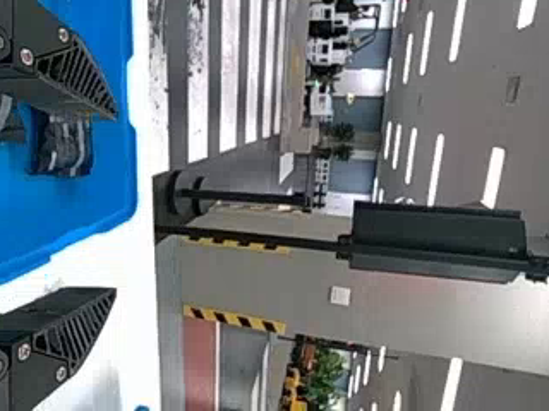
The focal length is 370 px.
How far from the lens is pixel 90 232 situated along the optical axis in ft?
1.308

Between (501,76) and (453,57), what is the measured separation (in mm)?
2119

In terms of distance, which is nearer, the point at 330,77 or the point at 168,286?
the point at 168,286

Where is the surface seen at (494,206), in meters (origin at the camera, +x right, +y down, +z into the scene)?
(2.289, 0.009, 4.056)

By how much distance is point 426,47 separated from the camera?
8.079 meters

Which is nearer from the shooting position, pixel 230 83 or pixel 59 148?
pixel 59 148

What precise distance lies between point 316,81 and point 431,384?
23.558ft

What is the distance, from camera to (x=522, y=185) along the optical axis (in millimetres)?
3556

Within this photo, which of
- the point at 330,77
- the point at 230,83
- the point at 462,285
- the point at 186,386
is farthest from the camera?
the point at 330,77

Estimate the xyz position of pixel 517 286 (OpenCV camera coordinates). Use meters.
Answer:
(1.471, 0.498, 2.376)

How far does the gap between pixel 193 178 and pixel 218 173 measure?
63.1 centimetres

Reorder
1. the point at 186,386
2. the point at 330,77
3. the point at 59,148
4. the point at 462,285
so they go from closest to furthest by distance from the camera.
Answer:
1. the point at 59,148
2. the point at 462,285
3. the point at 186,386
4. the point at 330,77

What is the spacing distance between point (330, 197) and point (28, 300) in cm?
1278.3

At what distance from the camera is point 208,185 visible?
322.6 cm

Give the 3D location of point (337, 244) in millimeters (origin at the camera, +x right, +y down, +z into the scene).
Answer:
(280, 176, 1723)

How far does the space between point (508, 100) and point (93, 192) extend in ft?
14.916

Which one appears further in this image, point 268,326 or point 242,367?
point 242,367

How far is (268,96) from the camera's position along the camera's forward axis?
5361 mm

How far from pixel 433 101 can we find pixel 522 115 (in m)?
3.697

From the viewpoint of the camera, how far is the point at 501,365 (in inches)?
98.51

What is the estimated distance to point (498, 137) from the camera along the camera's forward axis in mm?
4169

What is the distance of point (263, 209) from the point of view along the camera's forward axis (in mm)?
3413

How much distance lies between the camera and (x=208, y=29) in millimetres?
2837
